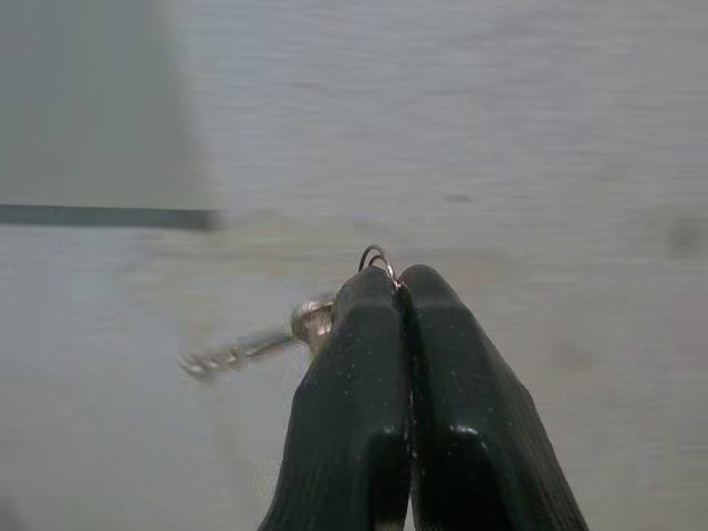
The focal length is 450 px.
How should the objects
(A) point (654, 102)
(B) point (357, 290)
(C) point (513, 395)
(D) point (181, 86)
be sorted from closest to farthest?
1. (C) point (513, 395)
2. (B) point (357, 290)
3. (A) point (654, 102)
4. (D) point (181, 86)

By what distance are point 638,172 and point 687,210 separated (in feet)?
0.08

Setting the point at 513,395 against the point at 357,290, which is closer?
the point at 513,395

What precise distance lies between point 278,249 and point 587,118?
0.14 m

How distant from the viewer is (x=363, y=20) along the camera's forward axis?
15.5 centimetres

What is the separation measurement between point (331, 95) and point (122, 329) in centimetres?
18.6

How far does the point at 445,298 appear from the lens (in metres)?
0.08

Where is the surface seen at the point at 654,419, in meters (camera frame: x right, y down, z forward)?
(0.144, 0.077, 0.215)

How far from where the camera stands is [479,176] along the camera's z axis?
0.18 m

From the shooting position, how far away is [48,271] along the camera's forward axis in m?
0.25

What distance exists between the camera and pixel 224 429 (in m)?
0.28

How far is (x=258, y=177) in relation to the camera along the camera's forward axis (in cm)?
19.4

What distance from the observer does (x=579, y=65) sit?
14.9cm

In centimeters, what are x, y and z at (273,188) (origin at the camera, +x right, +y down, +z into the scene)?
(-3.5, -3.1, 19.5)

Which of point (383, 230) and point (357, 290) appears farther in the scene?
point (383, 230)

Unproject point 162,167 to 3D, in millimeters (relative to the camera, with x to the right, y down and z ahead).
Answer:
(-86, -41, 200)

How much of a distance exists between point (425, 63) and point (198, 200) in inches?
4.54

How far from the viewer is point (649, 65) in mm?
146

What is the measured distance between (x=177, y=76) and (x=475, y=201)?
0.13 meters

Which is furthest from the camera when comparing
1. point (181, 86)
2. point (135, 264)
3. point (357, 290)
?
point (135, 264)

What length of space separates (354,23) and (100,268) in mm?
183

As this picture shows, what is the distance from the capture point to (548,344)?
0.21m

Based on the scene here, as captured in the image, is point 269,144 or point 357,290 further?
point 269,144
